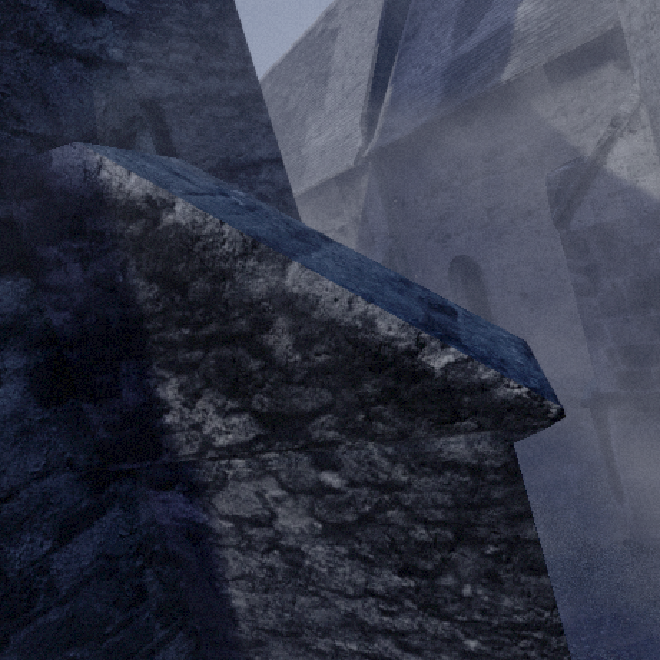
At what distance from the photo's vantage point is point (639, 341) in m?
5.97

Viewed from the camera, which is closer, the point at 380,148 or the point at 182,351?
the point at 182,351

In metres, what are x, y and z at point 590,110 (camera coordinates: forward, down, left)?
(8.22, -3.80, -4.47)

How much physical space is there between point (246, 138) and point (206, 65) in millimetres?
845

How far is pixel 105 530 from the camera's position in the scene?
74.9 inches

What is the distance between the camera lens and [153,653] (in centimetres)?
201

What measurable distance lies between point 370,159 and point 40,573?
37.7 feet

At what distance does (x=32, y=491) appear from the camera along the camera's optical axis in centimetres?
174

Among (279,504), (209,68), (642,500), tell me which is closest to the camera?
(279,504)

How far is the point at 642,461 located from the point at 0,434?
7178 millimetres

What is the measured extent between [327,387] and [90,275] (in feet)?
3.23

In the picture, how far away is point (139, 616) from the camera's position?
198 cm

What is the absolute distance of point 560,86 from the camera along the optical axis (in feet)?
27.6

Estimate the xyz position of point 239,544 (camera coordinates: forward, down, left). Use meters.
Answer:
(1.90, 0.89, 0.38)

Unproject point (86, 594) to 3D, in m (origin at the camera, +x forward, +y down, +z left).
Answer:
(1.85, 1.10, 1.01)

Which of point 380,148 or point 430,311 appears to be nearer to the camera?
point 430,311

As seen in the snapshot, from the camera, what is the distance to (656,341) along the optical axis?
5.88 meters

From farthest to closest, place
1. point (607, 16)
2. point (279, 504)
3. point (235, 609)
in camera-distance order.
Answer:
point (607, 16)
point (235, 609)
point (279, 504)

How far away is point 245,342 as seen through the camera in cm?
156

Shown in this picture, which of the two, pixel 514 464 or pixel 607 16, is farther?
pixel 607 16

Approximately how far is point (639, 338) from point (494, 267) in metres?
4.88

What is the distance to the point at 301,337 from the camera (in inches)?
59.1

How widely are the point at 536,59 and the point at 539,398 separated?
8.81 meters
